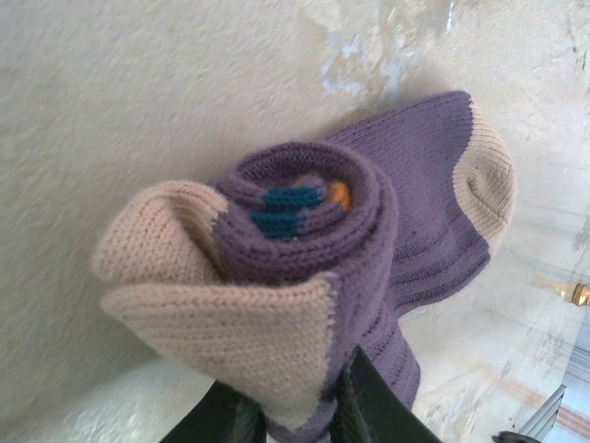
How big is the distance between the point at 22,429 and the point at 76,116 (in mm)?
67

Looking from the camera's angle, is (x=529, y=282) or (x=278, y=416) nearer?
(x=278, y=416)

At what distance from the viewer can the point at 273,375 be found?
0.064 metres

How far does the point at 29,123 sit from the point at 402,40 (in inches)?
4.42

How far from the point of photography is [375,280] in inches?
2.81

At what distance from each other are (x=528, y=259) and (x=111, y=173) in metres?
0.309

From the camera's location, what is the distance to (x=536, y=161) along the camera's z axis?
23.6 cm

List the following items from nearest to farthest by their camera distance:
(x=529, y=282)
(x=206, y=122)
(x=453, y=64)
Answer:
(x=206, y=122), (x=453, y=64), (x=529, y=282)

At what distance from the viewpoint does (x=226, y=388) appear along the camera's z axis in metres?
0.065

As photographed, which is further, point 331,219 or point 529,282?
point 529,282

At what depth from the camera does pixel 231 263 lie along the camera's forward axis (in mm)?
69

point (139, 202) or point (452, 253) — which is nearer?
point (139, 202)

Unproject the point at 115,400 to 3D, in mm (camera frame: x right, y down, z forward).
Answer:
(-44, 45, 89)

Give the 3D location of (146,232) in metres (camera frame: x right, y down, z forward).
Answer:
(-0.027, 0.002, 0.066)

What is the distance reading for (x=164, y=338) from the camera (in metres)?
0.061

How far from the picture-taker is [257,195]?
0.079m

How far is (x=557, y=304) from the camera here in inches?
15.44

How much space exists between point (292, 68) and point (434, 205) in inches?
3.16

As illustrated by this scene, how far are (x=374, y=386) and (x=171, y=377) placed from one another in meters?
0.060

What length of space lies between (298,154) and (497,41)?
138 mm

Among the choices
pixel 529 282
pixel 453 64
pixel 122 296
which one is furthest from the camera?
pixel 529 282

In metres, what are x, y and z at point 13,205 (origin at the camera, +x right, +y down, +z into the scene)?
(-0.052, -0.003, 0.066)

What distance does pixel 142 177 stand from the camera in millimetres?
79
